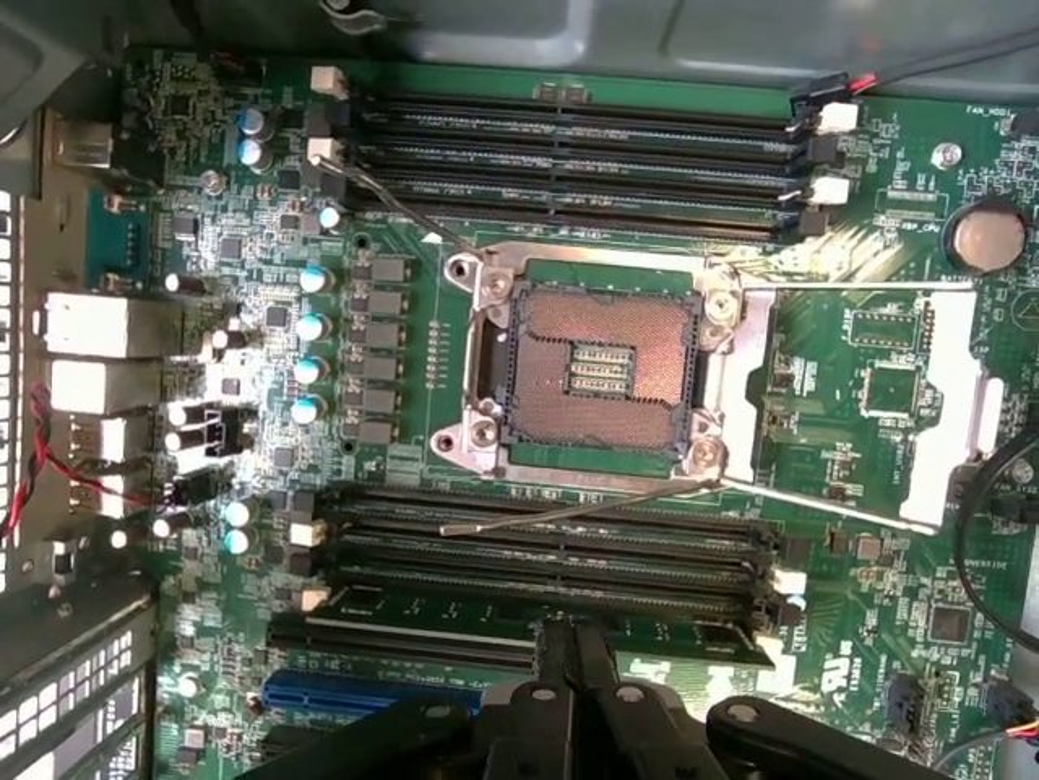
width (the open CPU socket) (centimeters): 8.6
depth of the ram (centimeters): 18.9
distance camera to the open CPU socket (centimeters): 20.4
